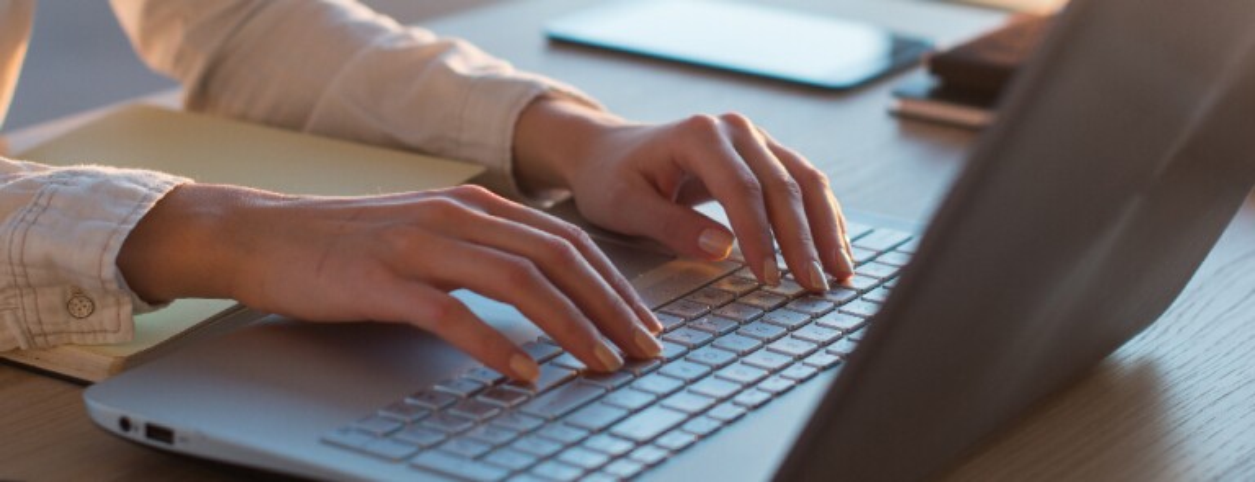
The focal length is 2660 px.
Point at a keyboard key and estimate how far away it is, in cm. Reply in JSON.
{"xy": [562, 401], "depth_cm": 79.5}
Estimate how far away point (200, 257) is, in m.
0.863
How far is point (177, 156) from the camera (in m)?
1.024
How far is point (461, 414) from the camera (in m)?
0.786
